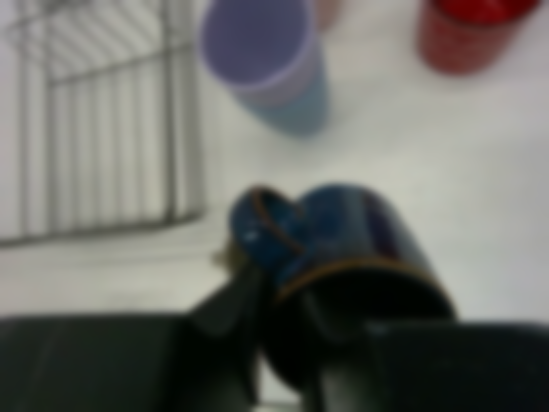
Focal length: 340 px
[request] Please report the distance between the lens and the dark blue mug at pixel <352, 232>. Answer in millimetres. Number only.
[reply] 108
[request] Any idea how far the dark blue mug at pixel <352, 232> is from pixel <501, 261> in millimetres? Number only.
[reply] 256
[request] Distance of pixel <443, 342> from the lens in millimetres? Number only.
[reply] 34
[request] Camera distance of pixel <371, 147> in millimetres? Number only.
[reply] 331
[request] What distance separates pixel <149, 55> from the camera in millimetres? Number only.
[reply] 410
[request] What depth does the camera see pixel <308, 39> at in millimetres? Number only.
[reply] 196
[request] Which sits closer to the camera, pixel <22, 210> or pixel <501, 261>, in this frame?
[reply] pixel <501, 261>
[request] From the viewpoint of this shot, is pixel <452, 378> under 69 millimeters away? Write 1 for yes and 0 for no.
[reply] 1
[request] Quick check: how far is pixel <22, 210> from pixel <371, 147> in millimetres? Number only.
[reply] 451
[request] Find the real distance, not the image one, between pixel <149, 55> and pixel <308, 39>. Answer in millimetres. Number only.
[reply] 293
